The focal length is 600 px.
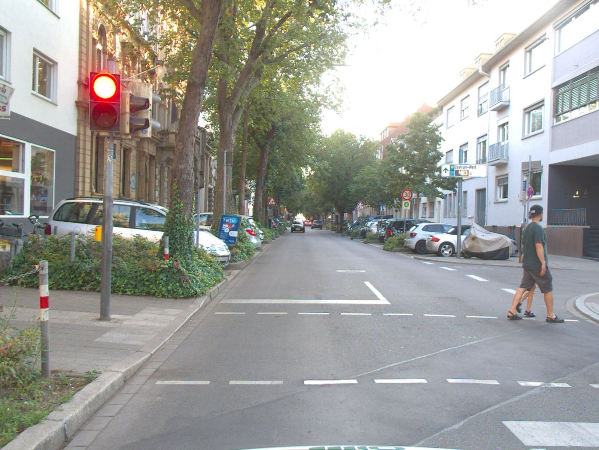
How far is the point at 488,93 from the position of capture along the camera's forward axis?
3733cm

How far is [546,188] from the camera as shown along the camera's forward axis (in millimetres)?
28132

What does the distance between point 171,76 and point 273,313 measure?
5.19m

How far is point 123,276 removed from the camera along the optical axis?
35.8ft

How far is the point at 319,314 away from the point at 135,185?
2302 cm

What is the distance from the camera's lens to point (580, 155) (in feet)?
81.4

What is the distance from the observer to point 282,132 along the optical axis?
37.1 m

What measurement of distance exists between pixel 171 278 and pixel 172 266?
209 mm

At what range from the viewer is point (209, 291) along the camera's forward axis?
1148 centimetres

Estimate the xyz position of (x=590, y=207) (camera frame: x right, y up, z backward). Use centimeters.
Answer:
(1367, 78, -2783)

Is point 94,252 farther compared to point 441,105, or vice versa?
point 441,105

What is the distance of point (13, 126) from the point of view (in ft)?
58.0

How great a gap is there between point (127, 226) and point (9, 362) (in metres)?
12.1

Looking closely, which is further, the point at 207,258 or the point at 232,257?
the point at 232,257

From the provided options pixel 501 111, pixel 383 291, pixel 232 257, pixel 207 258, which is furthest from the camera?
pixel 501 111

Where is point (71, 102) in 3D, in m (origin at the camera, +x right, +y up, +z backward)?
(-8.16, 4.16, -21.98)

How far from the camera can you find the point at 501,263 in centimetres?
2148

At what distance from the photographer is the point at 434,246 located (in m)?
26.0

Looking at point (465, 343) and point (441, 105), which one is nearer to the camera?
point (465, 343)

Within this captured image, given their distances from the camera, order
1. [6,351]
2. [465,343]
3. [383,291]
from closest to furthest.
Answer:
[6,351], [465,343], [383,291]

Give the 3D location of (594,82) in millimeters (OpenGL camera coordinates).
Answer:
(11947, 5498, -23985)

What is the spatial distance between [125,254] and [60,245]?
195cm

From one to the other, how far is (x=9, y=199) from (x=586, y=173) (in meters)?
24.1
